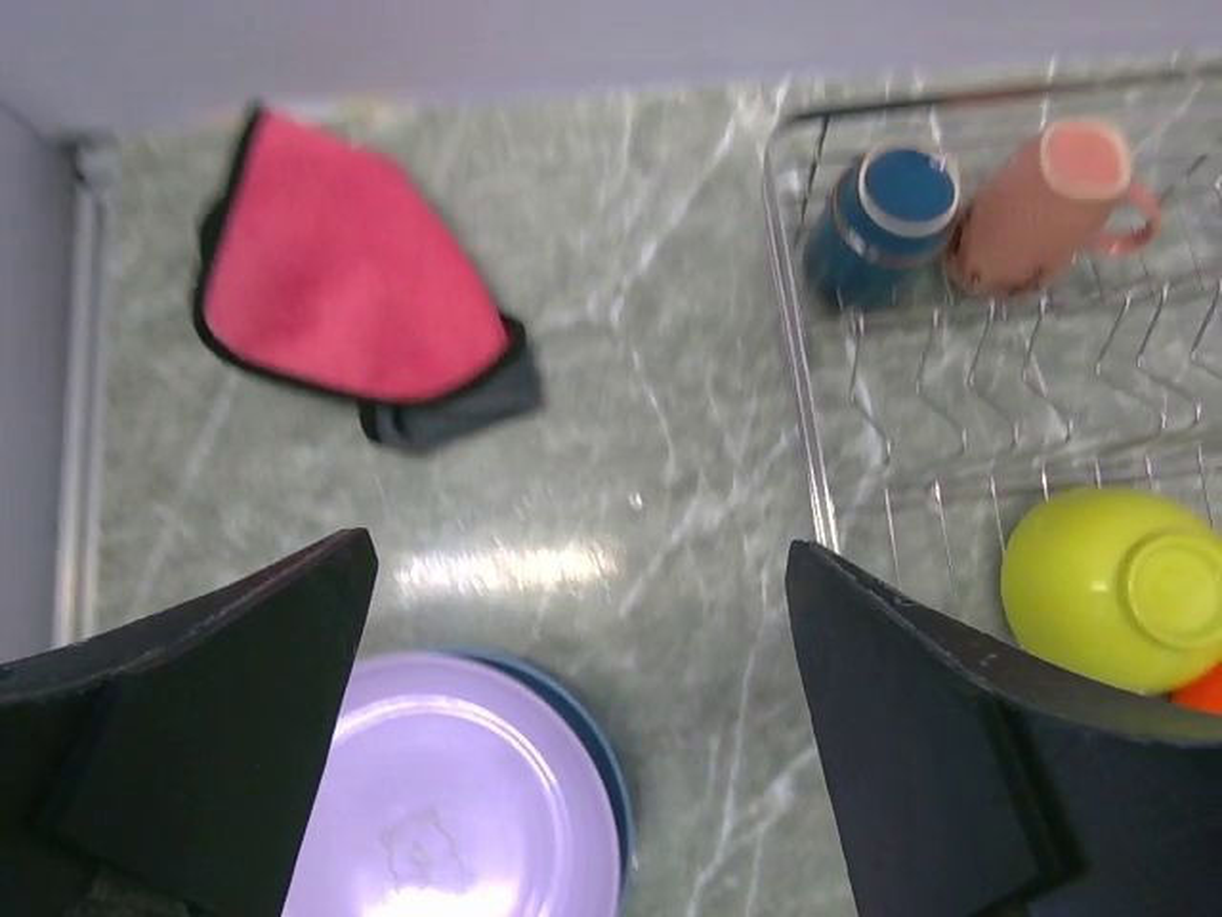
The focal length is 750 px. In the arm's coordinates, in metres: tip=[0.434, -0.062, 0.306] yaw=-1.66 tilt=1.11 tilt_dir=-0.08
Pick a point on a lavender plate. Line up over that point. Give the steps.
Lavender plate: pixel (459, 803)
Spot straight below the gripper: (604, 606)
Gap right in the image ≈ -0.071 m
Gap up in the image ≈ -0.101 m
Image right, in the arm's axes = (cos(yaw), sin(yaw)) = (cos(-1.66), sin(-1.66)) = (-0.089, -0.996)
Image up, in the arm's axes = (-sin(yaw), cos(yaw)) = (0.996, -0.089)
Move = gap right × image right + gap up × image up = -0.071 × (-0.089, -0.996) + (-0.101) × (0.996, -0.089) = (-0.094, 0.080) m
Goal = tip + move = (0.434, -0.062) + (-0.094, 0.080) = (0.340, 0.018) m
Distance to move = √((-0.094)² + 0.080²) = 0.123 m
Lined up already (within 0.02 m)? 0.123 ≥ 0.02, so no
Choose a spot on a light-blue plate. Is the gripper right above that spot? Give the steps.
Light-blue plate: pixel (608, 765)
Spot straight below the gripper: (604, 606)
Gap right in the image ≈ 0.003 m
Gap up in the image ≈ -0.083 m
Image right, in the arm's axes = (cos(yaw), sin(yaw)) = (cos(-1.66), sin(-1.66)) = (-0.089, -0.996)
Image up, in the arm's axes = (-sin(yaw), cos(yaw)) = (0.996, -0.089)
Move = gap right × image right + gap up × image up = 0.003 × (-0.089, -0.996) + (-0.083) × (0.996, -0.089) = (-0.083, 0.004) m
Goal = tip + move = (0.434, -0.062) + (-0.083, 0.004) = (0.351, -0.058) m
Distance to move = √((-0.083)² + 0.004²) = 0.083 m
Lined up (within 0.02 m)? 0.083 ≥ 0.02, so no
